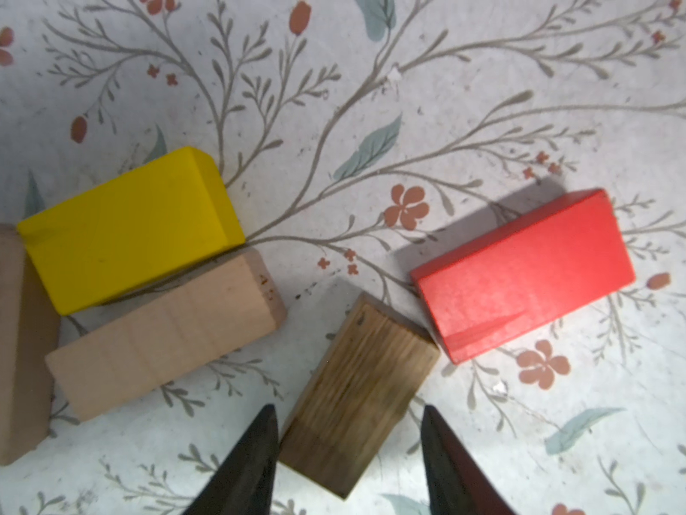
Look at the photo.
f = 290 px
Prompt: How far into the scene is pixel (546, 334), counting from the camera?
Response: About 0.103 metres.

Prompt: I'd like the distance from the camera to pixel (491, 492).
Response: It's roughly 0.062 metres from the lens.

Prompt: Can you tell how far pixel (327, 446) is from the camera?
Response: It's 0.095 metres away.

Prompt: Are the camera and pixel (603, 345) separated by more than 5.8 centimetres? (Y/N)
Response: Y.

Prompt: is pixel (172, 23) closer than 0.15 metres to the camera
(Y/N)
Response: Y.

